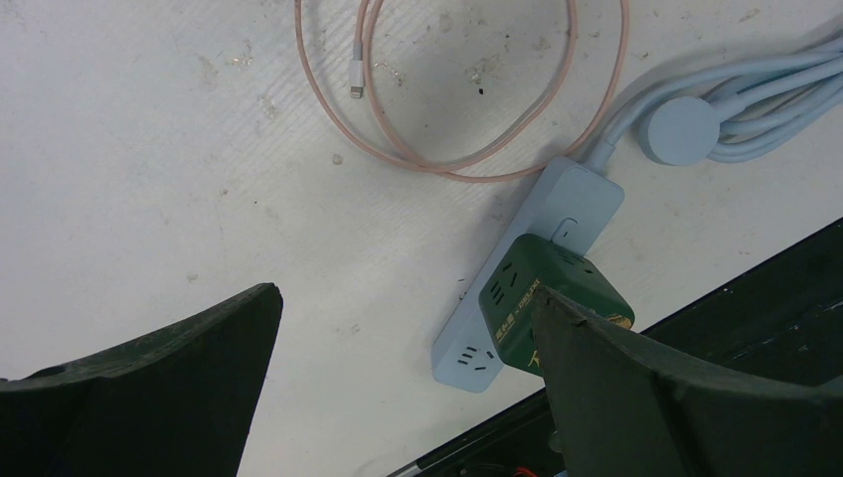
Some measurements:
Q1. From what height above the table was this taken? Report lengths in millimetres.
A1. 263 millimetres.

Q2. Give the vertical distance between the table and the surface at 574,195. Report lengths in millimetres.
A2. 28 millimetres.

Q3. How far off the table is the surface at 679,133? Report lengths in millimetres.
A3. 34 millimetres.

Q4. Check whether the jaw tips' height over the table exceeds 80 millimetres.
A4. Yes.

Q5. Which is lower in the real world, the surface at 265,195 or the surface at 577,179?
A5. The surface at 265,195.

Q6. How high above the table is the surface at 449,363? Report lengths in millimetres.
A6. 29 millimetres.

